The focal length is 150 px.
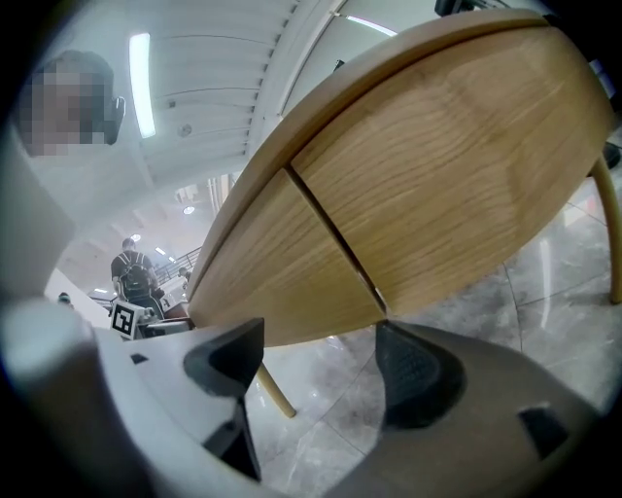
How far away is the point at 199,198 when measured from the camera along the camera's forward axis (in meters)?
5.877

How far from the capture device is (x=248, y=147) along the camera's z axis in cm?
253.5

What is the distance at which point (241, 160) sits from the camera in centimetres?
263.9

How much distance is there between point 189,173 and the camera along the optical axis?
199.4cm

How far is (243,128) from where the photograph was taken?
83.06 inches

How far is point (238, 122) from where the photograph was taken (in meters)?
1.916

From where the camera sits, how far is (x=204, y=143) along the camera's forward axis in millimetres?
1842

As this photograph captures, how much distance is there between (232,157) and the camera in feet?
8.309
